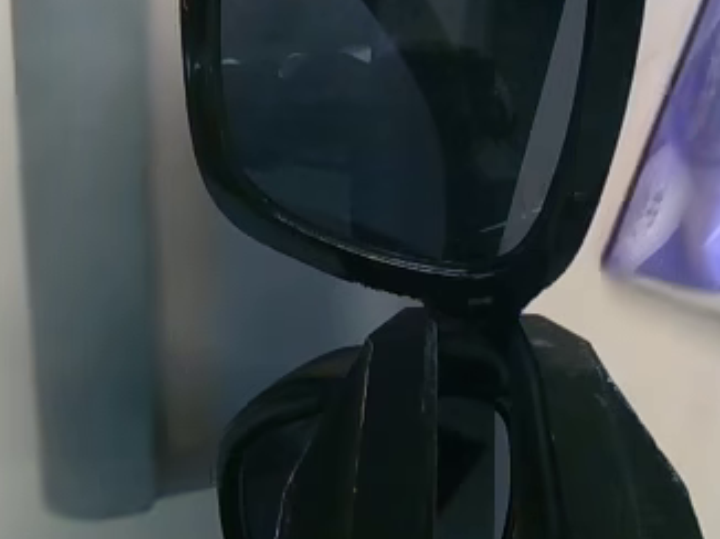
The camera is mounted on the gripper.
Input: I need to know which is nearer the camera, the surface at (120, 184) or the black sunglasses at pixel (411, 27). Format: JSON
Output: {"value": "black sunglasses at pixel (411, 27)"}
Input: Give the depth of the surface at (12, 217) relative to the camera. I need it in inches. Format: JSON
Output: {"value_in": 7.1}
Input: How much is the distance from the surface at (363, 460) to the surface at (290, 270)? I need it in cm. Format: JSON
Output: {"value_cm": 12.2}
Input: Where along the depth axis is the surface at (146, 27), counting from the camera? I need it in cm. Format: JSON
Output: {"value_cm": 17.7}
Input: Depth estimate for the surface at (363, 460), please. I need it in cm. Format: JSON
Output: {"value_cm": 9.0}
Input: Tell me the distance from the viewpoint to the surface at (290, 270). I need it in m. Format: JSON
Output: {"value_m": 0.209}
